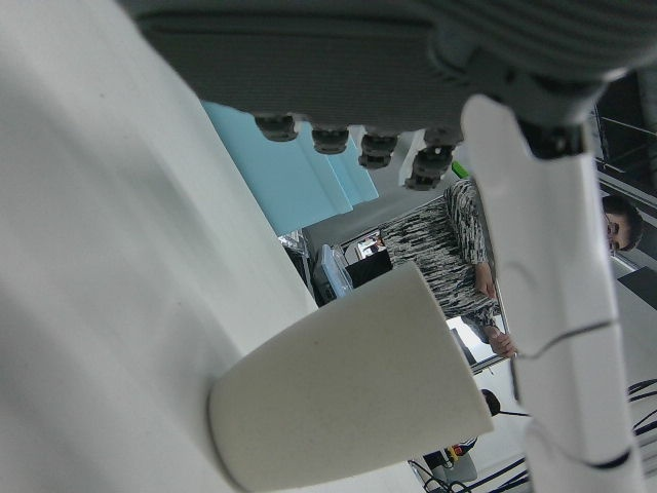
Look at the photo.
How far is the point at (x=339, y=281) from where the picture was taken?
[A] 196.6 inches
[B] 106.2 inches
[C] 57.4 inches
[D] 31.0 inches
[D]
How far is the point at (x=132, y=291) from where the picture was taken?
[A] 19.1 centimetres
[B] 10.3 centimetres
[A]
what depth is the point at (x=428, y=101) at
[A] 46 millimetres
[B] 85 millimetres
[B]
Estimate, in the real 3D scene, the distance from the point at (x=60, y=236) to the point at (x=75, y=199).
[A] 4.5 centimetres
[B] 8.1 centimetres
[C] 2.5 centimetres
[C]
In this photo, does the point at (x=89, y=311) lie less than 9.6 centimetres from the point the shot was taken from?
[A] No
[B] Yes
[A]
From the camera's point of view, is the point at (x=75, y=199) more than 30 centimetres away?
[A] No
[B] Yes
[A]
